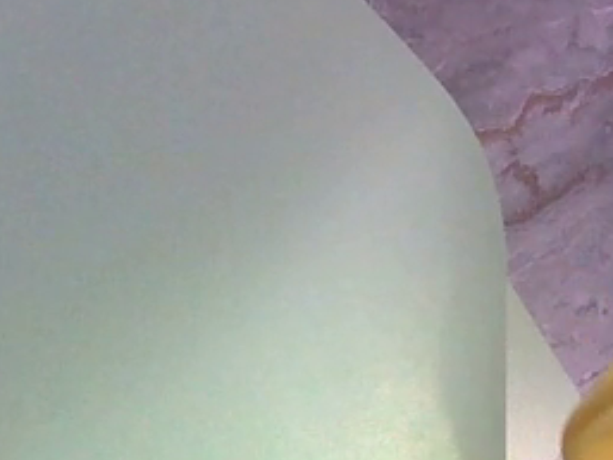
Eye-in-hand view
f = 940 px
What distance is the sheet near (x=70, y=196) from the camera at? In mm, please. 138
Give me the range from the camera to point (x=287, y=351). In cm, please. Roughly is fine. 14
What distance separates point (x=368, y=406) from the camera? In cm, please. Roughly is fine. 15
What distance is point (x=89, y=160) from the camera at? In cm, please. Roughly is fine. 14
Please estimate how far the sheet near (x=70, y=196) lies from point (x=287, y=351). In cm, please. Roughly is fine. 4
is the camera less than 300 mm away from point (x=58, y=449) Yes.
